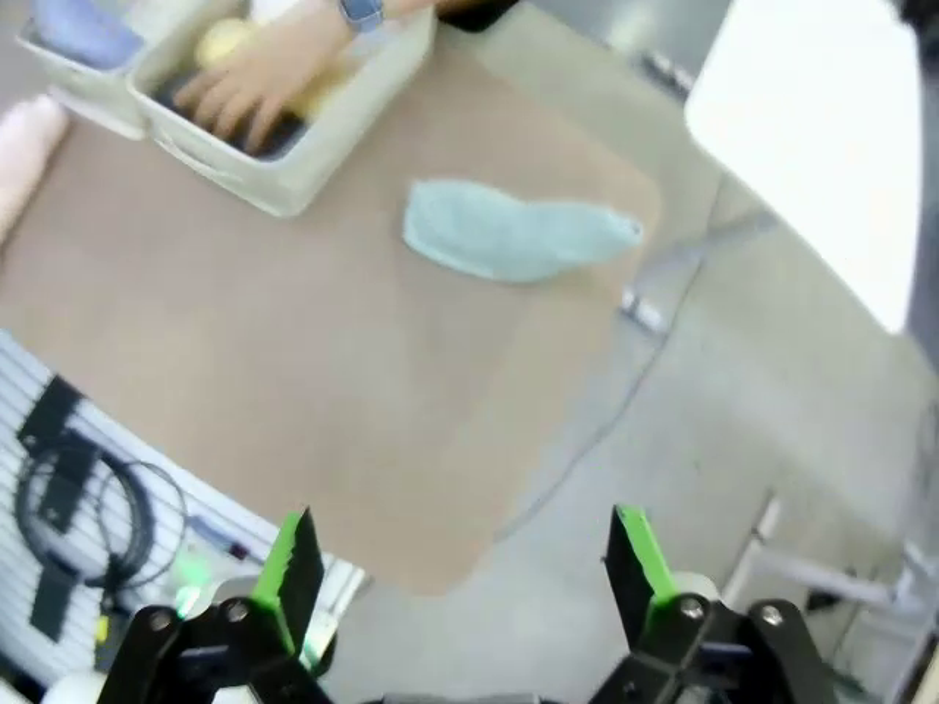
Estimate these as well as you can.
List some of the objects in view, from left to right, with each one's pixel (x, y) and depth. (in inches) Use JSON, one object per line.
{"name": "beige plastic bin", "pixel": [101, 97], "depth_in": 17.5}
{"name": "yellow cloth", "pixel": [225, 35], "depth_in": 18.5}
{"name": "beige plastic bin", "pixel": [286, 185], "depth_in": 18.1}
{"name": "black cloth", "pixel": [289, 128], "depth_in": 20.3}
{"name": "blue cloth", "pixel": [474, 229], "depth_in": 20.1}
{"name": "white chair", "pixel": [815, 106], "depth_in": 30.6}

